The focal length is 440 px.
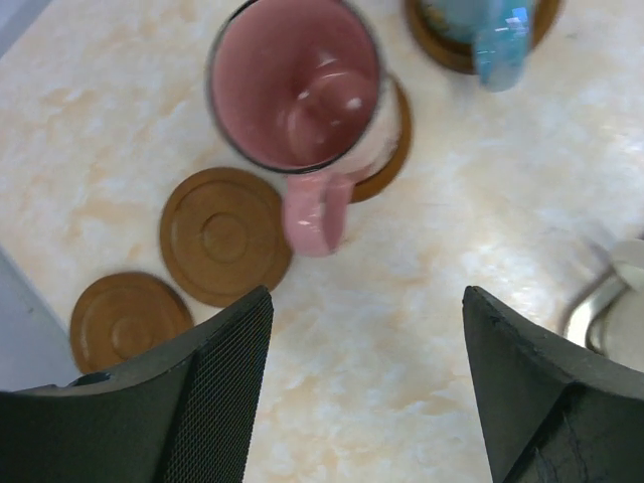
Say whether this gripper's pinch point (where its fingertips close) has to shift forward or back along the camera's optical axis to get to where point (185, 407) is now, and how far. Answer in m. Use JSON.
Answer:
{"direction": "back", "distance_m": 0.069}

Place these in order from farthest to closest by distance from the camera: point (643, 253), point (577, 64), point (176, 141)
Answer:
point (176, 141), point (577, 64), point (643, 253)

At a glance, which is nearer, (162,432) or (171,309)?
(162,432)

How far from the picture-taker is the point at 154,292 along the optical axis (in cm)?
36.8

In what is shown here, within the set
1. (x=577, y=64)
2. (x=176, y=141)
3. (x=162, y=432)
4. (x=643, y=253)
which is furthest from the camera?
(x=176, y=141)

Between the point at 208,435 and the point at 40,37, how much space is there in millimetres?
420

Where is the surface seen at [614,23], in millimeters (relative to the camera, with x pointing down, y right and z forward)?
(-150, 201, 276)

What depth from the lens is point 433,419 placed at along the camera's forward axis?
325 millimetres

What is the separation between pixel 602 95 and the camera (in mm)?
281

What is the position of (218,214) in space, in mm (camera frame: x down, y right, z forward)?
(-21, -79, 350)

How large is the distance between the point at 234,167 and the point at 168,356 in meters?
0.276

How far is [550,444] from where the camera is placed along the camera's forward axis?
0.076 m

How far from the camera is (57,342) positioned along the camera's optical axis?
0.437 m

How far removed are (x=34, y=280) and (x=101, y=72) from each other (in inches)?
7.40

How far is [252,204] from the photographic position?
34.1 centimetres

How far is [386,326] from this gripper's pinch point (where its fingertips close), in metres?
0.190

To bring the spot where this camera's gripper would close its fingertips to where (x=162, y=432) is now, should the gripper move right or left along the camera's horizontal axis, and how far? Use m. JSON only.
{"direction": "left", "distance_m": 0.041}

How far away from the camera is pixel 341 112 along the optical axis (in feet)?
1.051

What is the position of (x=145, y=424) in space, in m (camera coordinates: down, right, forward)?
(0.027, -0.026, 0.066)

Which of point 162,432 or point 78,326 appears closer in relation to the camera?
point 162,432

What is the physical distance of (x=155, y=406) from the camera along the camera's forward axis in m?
0.069

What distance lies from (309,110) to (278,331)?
0.173m

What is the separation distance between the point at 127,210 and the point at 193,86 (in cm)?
11.6

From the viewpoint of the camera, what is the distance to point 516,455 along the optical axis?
93mm

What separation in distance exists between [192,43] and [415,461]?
1.217ft

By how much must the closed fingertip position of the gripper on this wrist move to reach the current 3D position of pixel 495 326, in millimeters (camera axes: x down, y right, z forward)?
(3, 30, -39)

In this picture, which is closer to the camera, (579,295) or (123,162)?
(579,295)
